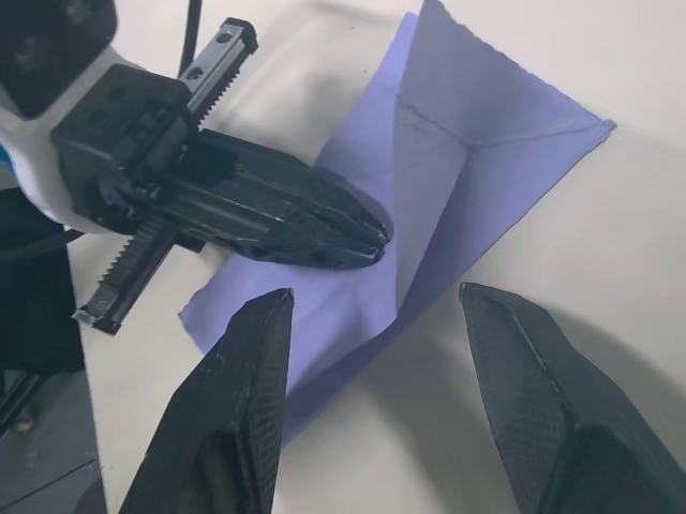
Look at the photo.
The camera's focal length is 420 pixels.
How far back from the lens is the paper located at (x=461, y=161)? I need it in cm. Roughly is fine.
approximately 12 centimeters
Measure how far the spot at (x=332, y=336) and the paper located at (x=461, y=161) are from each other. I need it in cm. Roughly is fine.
approximately 7 centimeters
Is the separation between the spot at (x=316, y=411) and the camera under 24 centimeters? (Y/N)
Y
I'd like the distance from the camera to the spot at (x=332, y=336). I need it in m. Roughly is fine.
approximately 0.13 meters
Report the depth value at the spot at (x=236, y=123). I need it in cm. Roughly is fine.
approximately 21 centimeters
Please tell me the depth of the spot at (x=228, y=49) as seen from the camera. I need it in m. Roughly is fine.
approximately 0.15 meters
